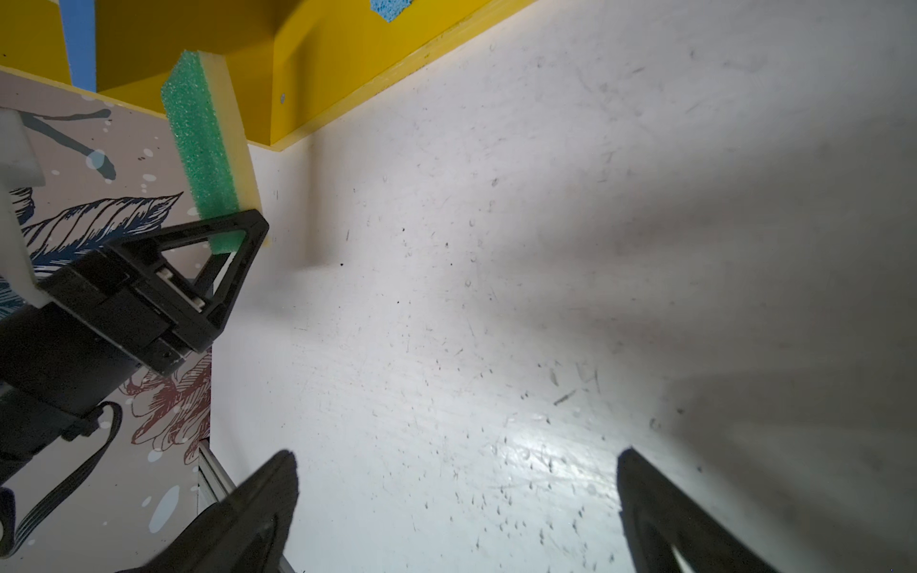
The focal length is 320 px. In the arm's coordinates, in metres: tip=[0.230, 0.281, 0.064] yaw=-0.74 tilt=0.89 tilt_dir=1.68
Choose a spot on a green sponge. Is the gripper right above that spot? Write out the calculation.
Green sponge: at (198, 98)
Going straight down, the gripper lands at: (547, 421)
Offset right in the image ≈ -0.185 m
Offset up in the image ≈ 0.164 m
Image right, in the arm's axes = (cos(yaw), sin(yaw)) = (cos(-0.74), sin(-0.74)) = (0.738, -0.674)
Image up, in the arm's axes = (-sin(yaw), cos(yaw)) = (0.674, 0.738)
Move = offset right × image right + offset up × image up = -0.185 × (0.738, -0.674) + 0.164 × (0.674, 0.738) = (-0.026, 0.246) m
Target = tip + move = (0.230, 0.281) + (-0.026, 0.246) = (0.204, 0.527) m
Length of the move = √((-0.026)² + 0.246²) = 0.247 m
Lined up (within 0.02 m)? 0.247 ≥ 0.02, so no
